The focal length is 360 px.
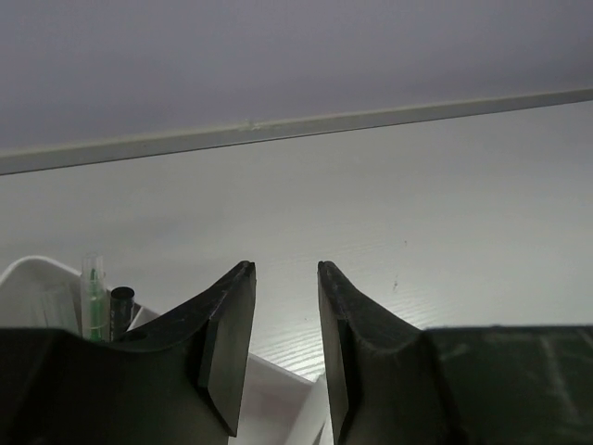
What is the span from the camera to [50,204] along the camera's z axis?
1.033ft

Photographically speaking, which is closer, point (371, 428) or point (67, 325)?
point (371, 428)

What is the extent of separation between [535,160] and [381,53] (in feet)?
0.698

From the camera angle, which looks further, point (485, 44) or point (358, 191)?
point (485, 44)

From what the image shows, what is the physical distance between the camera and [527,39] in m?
0.421

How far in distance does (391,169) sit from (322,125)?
0.096 metres

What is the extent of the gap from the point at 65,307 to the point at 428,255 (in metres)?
0.275

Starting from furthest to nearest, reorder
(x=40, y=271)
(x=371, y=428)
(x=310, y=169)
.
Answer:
1. (x=310, y=169)
2. (x=40, y=271)
3. (x=371, y=428)

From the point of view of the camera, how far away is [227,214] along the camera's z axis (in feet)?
1.074

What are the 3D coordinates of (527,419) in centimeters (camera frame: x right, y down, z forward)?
(1.9, 1.6, 2.9)

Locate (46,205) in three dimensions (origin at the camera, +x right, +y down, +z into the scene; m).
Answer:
(-0.221, -0.020, 0.314)

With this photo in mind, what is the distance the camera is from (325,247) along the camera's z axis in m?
0.318

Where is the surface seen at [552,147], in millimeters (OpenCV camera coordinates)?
(299, -94, 423)

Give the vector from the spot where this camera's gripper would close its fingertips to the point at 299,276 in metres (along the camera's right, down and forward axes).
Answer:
(0.006, 0.024, 0.151)

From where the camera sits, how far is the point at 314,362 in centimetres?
26.4

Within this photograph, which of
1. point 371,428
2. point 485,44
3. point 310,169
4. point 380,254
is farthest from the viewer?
point 485,44

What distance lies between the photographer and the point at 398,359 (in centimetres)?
4.3

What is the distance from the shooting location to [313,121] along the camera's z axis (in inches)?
16.49

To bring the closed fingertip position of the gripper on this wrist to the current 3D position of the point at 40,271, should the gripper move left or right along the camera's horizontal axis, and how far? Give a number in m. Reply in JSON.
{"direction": "left", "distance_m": 0.102}

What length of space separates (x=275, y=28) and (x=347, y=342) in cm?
33.2

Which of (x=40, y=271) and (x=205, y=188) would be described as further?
(x=205, y=188)

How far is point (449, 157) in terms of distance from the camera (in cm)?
39.7

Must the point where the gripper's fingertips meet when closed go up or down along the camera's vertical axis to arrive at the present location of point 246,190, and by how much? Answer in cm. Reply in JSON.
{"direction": "up", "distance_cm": 5.1}

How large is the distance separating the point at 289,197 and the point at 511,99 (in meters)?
0.346

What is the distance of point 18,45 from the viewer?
0.285 m

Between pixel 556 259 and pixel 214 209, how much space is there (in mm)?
321

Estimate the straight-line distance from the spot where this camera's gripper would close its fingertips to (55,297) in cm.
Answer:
10.1
